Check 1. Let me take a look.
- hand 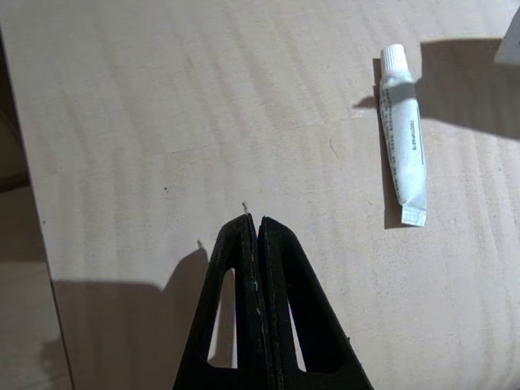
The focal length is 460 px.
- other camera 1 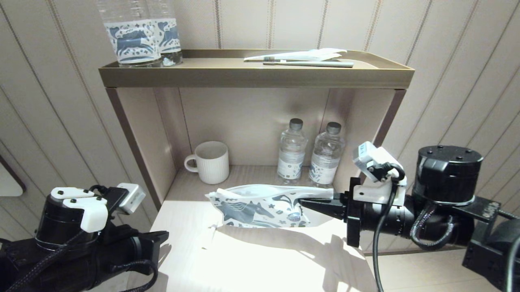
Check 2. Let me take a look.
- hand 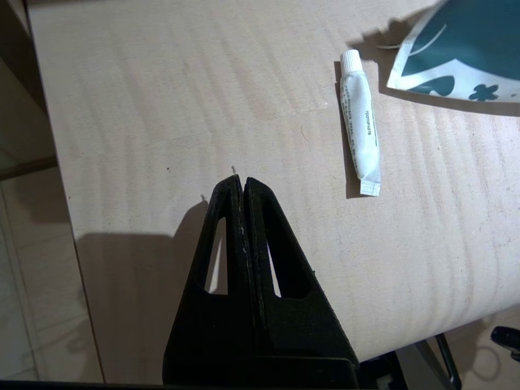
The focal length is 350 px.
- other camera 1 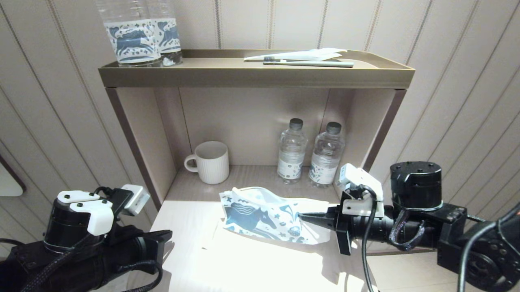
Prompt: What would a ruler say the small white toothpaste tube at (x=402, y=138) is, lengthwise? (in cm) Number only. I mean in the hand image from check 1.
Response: 7.6

